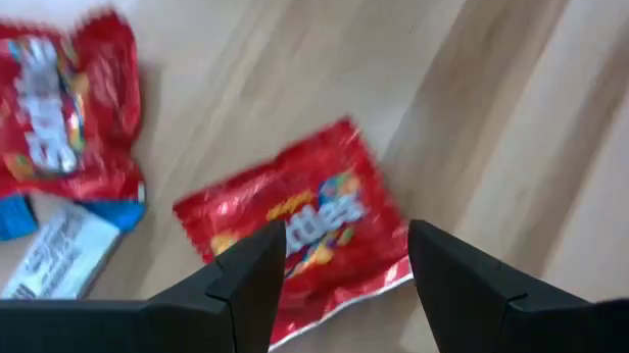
What's the depth of the red candy packet near (297, 233) in this frame? Use a full sentence. -> The depth of the red candy packet near (297, 233) is 13.4 cm.
What's the depth of point (530, 130) in this frame? Use a full sentence. -> The depth of point (530, 130) is 15.0 cm.
What's the depth of point (446, 108) in this frame? Use a full sentence. -> The depth of point (446, 108) is 15.0 cm.
What's the depth of point (535, 191) in this frame? Use a full sentence. -> The depth of point (535, 191) is 14.8 cm.
What's the depth of point (237, 160) in this frame? Use a full sentence. -> The depth of point (237, 160) is 14.6 cm.
What's the depth of point (561, 301) in this frame? Use a full sentence. -> The depth of point (561, 301) is 5.8 cm.
How far away from the viewer does point (498, 285) sit? Use a full sentence. -> Along the camera's viewing axis, point (498, 285) is 6.4 cm out.
